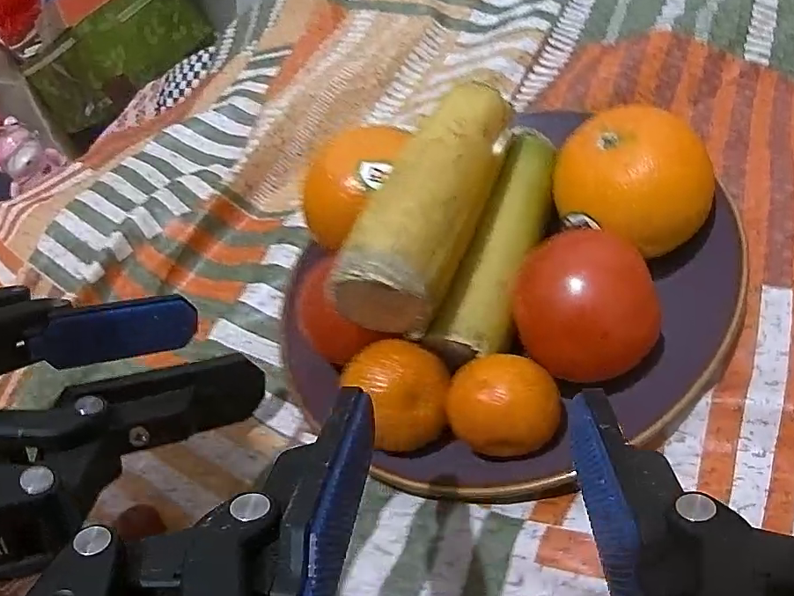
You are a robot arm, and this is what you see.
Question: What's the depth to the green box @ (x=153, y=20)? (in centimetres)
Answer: Roughly 122.6 centimetres from the viewpoint.

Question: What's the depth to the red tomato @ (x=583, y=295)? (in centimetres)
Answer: Roughly 16.0 centimetres from the viewpoint.

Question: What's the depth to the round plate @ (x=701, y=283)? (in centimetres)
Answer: Roughly 18.3 centimetres from the viewpoint.

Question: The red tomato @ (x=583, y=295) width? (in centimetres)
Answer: Roughly 4.5 centimetres.

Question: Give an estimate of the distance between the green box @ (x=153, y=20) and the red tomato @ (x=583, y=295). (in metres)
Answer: 1.577 metres

